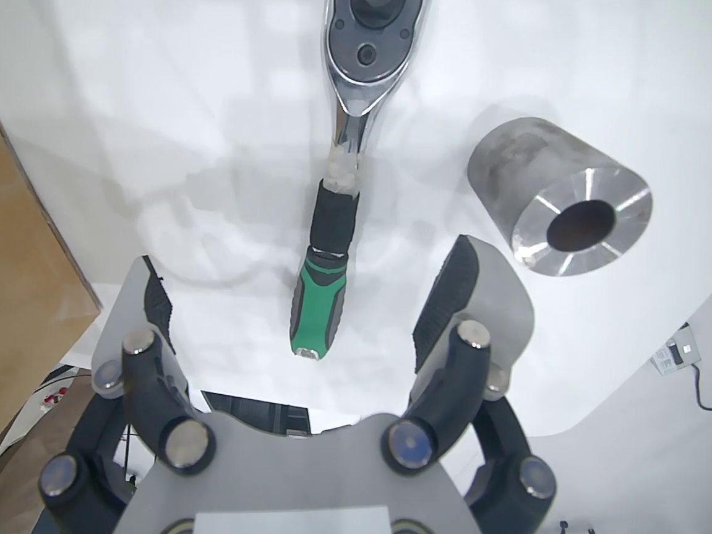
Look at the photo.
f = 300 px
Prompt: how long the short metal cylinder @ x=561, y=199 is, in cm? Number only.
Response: 5.9

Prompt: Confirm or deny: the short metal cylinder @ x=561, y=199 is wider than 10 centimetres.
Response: Nope

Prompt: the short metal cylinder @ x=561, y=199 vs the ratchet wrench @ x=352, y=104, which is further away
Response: ratchet wrench

